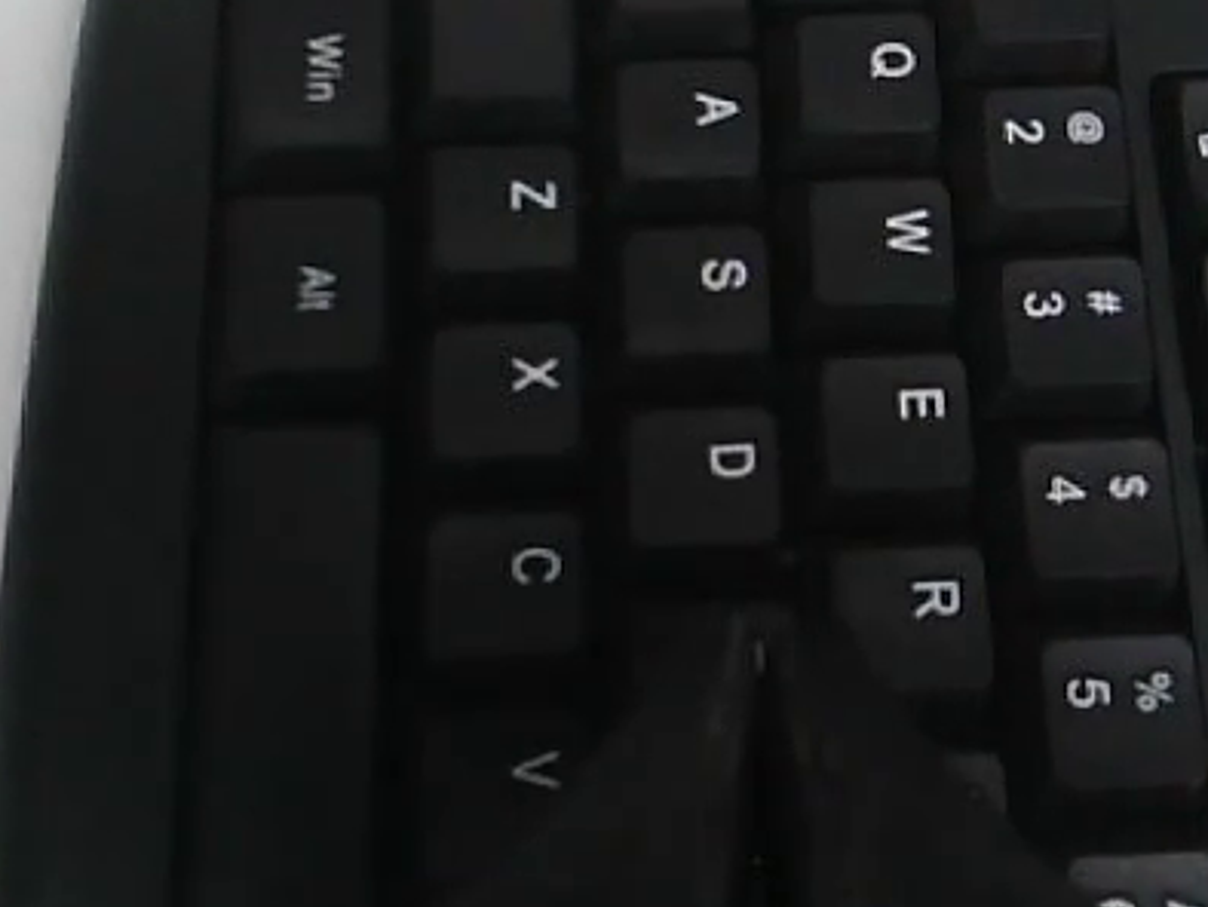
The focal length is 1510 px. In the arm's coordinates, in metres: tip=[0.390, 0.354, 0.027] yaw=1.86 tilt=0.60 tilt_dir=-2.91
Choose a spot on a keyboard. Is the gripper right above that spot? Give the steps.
Keyboard: at (829, 185)
Spot straight below the gripper: (747, 792)
Offset right in the picture ≈ 0.008 m
Offset up in the picture ≈ 0.059 m
Picture right, in the arm's axes = (cos(yaw), sin(yaw)) = (cos(1.86), sin(1.86)) = (-0.285, 0.958)
Picture up, in the arm's axes = (-sin(yaw), cos(yaw)) = (-0.958, -0.285)
Move = offset right × picture right + offset up × picture up = 0.008 × (-0.285, 0.958) + 0.059 × (-0.958, -0.285) = (-0.059, -0.009) m
New position = tip + move = (0.390, 0.354) + (-0.059, -0.009) = (0.331, 0.345) m
Length of the move = √((-0.059)² + (-0.009)²) = 0.060 m
Lined up (within 0.02 m)? 0.060 ≥ 0.02, so no
